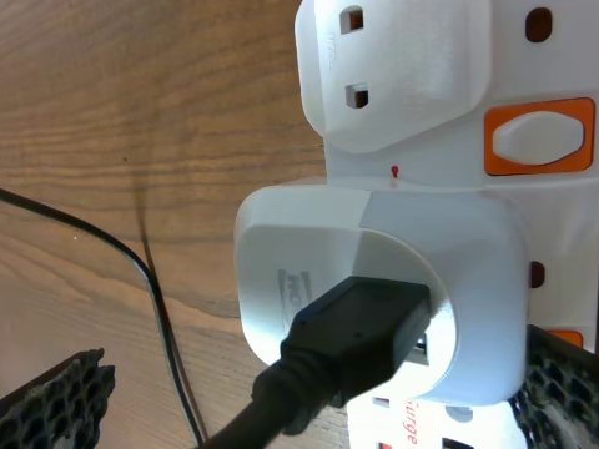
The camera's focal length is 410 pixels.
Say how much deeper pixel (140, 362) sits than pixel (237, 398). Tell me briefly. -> That's about 4.4 centimetres.
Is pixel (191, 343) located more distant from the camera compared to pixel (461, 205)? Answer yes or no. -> yes
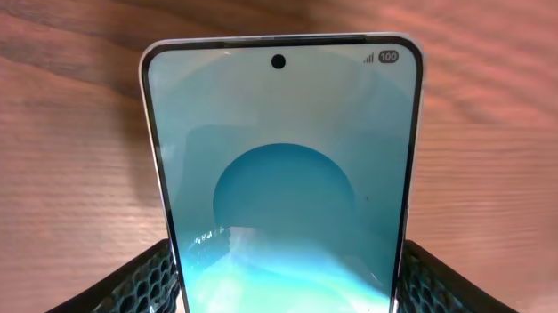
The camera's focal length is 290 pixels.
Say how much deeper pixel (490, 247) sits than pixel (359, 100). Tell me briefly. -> That's about 13.0 centimetres.
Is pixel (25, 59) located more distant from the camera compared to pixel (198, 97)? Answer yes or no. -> yes
